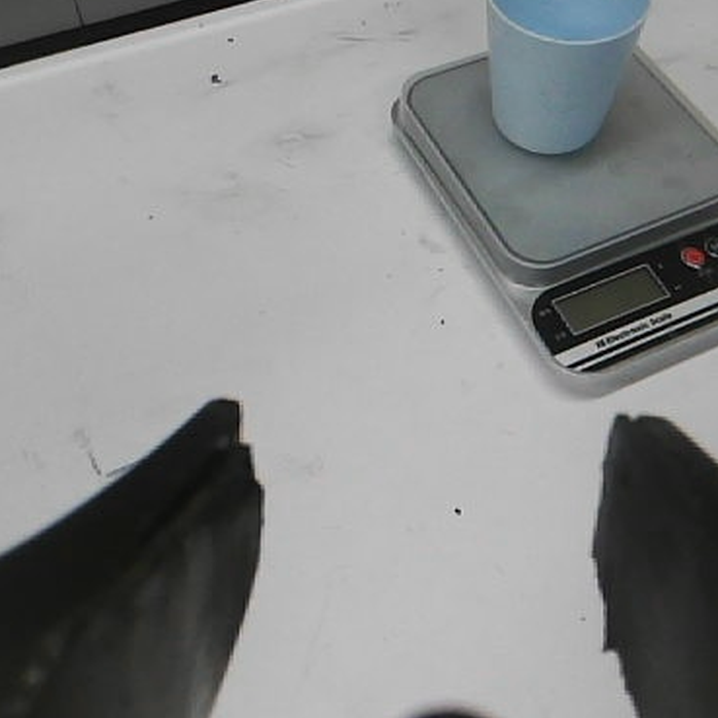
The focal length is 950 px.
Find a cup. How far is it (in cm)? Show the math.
Location: (569, 0)
Edge pixels: (489, 46), (635, 46)
Apparent size = 635 - 489 = 146 px
True size ≈ 6.6 cm
Depth = focal length · true size / apparent size = 950 · 6.6 / 146 = 42.9 cm
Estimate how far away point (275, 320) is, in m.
0.46
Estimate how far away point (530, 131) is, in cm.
46.8
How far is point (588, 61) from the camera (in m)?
0.42
